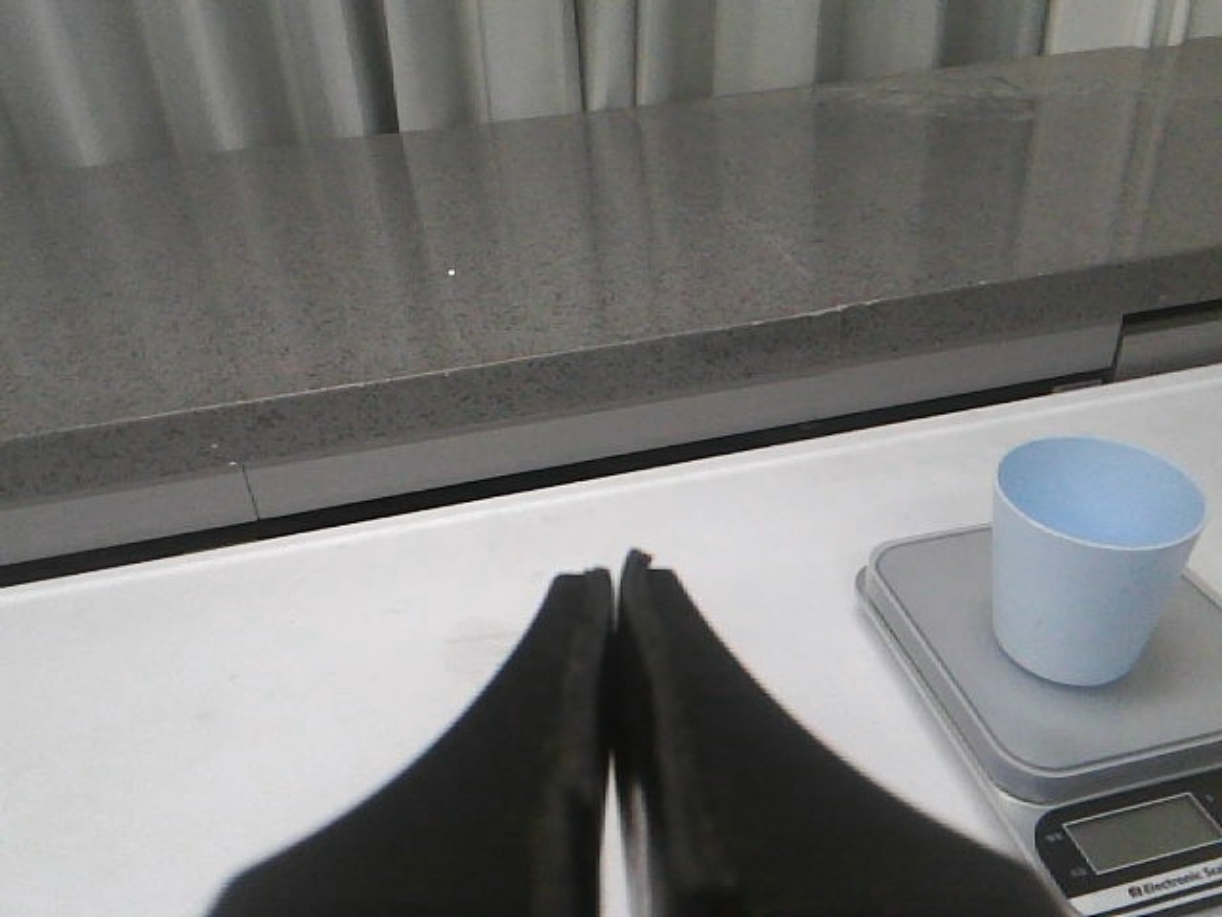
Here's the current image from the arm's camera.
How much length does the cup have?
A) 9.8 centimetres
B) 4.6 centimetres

A)

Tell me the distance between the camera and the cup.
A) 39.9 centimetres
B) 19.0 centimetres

A)

